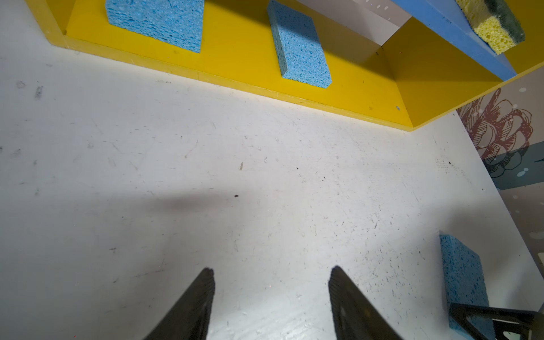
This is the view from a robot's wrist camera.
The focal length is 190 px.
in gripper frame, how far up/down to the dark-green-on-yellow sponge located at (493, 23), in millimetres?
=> up by 124
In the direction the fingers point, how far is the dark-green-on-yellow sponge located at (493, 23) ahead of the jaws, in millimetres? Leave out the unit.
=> 182
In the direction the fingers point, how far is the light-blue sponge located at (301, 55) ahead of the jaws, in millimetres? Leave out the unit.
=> 228
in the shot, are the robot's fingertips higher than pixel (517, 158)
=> no
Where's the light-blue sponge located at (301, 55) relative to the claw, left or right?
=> right
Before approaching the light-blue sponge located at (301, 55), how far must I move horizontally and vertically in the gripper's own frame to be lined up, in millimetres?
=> right by 41, up by 96
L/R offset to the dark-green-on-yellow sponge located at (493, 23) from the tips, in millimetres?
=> right by 237
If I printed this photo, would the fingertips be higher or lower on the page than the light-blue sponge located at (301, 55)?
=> lower
